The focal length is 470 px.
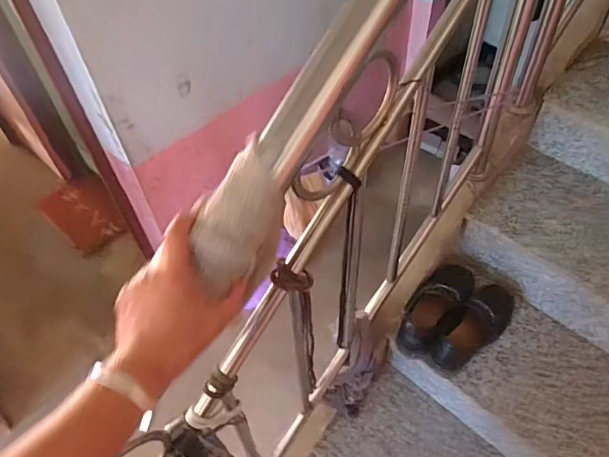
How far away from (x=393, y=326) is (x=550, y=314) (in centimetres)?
32.8

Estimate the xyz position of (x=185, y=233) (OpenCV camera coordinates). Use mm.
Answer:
(-109, 4, 439)

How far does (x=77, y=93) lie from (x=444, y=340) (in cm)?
134.9

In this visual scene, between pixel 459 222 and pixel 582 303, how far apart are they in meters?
0.285

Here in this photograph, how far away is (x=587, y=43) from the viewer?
38.06 inches

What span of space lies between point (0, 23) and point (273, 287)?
90.02 inches

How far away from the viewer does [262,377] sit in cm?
151.0

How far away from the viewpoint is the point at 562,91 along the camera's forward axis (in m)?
0.921

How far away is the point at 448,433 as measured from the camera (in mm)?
981

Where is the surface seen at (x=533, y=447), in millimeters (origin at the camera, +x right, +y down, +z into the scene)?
(438, 417, 863)

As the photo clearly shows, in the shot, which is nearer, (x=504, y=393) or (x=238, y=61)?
(x=504, y=393)

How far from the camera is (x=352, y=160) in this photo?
1.858 ft

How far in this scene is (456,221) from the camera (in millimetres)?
981

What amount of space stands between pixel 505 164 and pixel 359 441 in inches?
26.82

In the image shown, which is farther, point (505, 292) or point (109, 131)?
point (109, 131)

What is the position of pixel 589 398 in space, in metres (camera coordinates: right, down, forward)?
(0.549, 0.327, 0.863)

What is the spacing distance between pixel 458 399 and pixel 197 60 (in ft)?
4.472

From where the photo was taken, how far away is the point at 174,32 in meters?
1.570

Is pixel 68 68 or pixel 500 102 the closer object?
pixel 500 102

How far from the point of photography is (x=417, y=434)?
1000 millimetres

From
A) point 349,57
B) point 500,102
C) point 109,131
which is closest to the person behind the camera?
point 349,57

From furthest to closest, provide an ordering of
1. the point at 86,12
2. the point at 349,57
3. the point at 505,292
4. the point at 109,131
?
the point at 109,131, the point at 86,12, the point at 505,292, the point at 349,57

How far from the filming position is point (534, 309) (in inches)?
37.82
